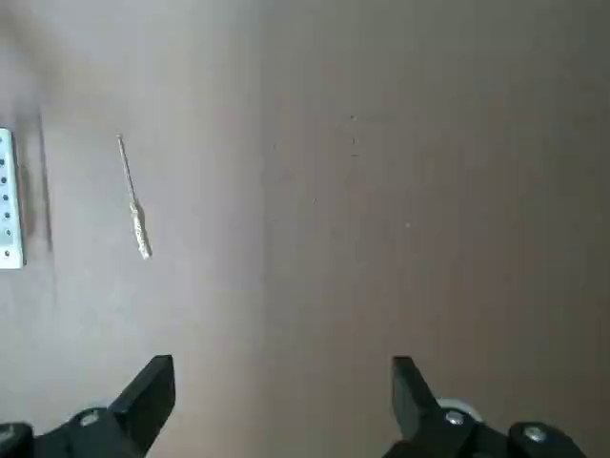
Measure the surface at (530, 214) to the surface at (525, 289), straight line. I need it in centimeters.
About 11.9 cm.
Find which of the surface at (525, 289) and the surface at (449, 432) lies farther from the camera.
The surface at (525, 289).
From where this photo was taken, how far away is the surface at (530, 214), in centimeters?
About 55.8 cm.
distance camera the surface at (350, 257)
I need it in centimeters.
About 57.8 cm.
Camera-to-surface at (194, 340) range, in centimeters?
About 60.7 cm.
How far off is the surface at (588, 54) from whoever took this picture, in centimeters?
About 52.3 cm.
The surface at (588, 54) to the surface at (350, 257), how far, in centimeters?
About 44.6 cm.
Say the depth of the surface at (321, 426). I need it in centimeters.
About 62.1 cm.
